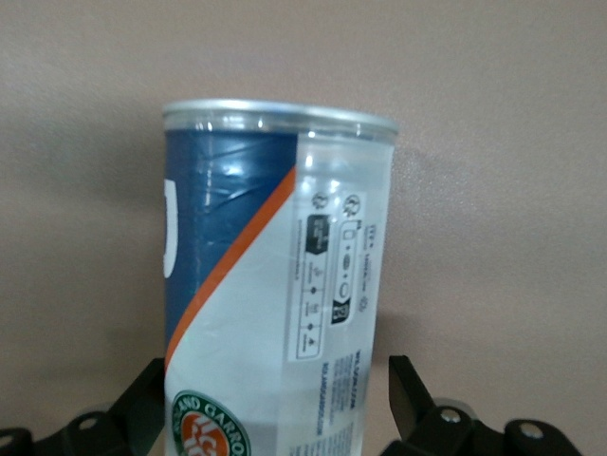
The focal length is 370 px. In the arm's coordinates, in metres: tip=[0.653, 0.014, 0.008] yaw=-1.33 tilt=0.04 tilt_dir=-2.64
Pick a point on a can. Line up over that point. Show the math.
Can: at (277, 187)
Going straight down, the gripper lands at: (282, 352)
Error right in the picture ≈ 0.003 m
Error up in the picture ≈ 0.080 m
Picture right, in the arm's axes = (cos(yaw), sin(yaw)) = (cos(-1.33), sin(-1.33)) = (0.238, -0.971)
Picture up, in the arm's axes = (-sin(yaw), cos(yaw)) = (0.971, 0.238)
Move = error right × picture right + error up × picture up = 0.003 × (0.238, -0.971) + 0.080 × (0.971, 0.238) = (0.078, 0.016) m
New position = tip + move = (0.653, 0.014) + (0.078, 0.016) = (0.731, 0.030) m
Distance to move = √(0.078² + 0.016²) = 0.080 m
Lined up to begin with (within 0.02 m)? 0.080 ≥ 0.02, so no
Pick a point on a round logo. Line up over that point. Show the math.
Round logo: at (205, 427)
Going straight down, the gripper lands at: (282, 352)
Error right in the picture ≈ -0.019 m
Error up in the picture ≈ 0.012 m, ignoring height (the point only appears below the landing spot because of the viewpoint)
Picture right, in the arm's axes = (cos(yaw), sin(yaw)) = (cos(-1.33), sin(-1.33)) = (0.238, -0.971)
Picture up, in the arm's axes = (-sin(yaw), cos(yaw)) = (0.971, 0.238)
Move = error right × picture right + error up × picture up = -0.019 × (0.238, -0.971) + 0.012 × (0.971, 0.238) = (0.007, 0.021) m
New position = tip + move = (0.653, 0.014) + (0.007, 0.021) = (0.660, 0.035) m
Distance to move = √(0.007² + 0.021²) = 0.022 m
Lined up to begin with (within 0.02 m)? 0.022 ≥ 0.02, so no
